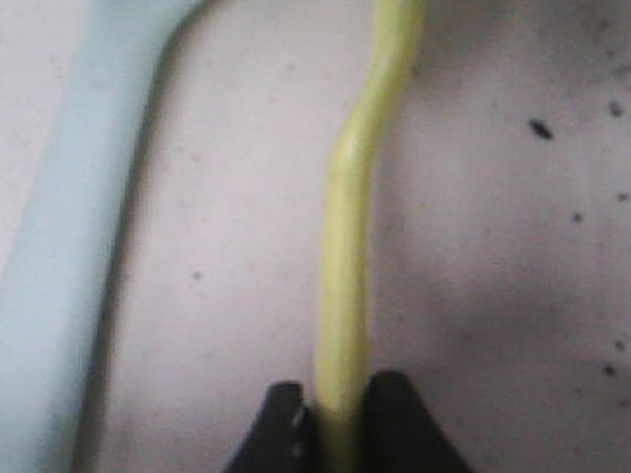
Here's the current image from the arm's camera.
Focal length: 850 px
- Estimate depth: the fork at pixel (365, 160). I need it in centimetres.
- The depth is 12.2 centimetres.
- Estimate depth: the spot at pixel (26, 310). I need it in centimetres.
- 13.4 centimetres.
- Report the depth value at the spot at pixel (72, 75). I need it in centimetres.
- Approximately 13.5 centimetres.
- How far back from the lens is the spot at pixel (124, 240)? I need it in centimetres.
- Around 13.6 centimetres.
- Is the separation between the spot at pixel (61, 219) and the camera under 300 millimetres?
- yes
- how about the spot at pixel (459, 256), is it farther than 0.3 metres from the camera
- no
